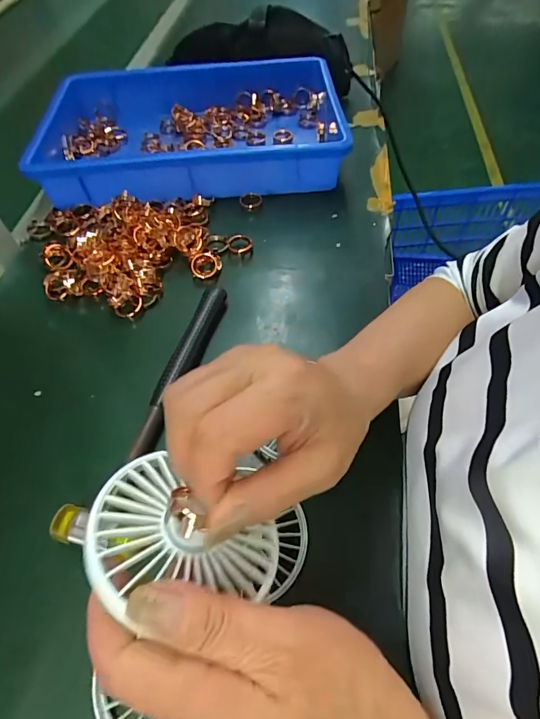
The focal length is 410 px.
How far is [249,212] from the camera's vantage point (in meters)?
0.486

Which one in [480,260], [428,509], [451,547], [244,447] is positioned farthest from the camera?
[480,260]

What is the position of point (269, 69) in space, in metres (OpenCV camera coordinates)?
(0.000, -0.408, 0.579)

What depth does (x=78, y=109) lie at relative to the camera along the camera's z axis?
0.563 metres

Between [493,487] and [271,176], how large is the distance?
16.00 inches

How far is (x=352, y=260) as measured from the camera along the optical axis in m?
0.436

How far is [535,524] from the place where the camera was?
0.560ft

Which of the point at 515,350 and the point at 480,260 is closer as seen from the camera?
the point at 515,350

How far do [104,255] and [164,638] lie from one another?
35.4 cm

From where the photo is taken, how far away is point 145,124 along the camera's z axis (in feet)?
1.929

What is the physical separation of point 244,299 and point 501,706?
1.099ft

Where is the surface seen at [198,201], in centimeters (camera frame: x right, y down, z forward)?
(-8.1, -18.0, 46.9)

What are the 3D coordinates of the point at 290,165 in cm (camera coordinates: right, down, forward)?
(2.3, -21.6, 46.0)

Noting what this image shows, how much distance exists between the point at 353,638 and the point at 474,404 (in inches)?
5.14

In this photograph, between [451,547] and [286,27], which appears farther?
[286,27]

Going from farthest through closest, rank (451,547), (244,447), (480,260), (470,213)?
(470,213) > (480,260) > (451,547) > (244,447)

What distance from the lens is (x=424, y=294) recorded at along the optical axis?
33.0 cm

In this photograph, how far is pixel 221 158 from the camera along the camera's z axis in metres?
0.442

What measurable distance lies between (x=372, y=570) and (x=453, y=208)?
1.045 m

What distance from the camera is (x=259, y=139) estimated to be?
21.93 inches

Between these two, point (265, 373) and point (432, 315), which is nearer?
point (265, 373)

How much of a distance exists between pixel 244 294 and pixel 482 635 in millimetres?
321

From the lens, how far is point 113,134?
542 millimetres
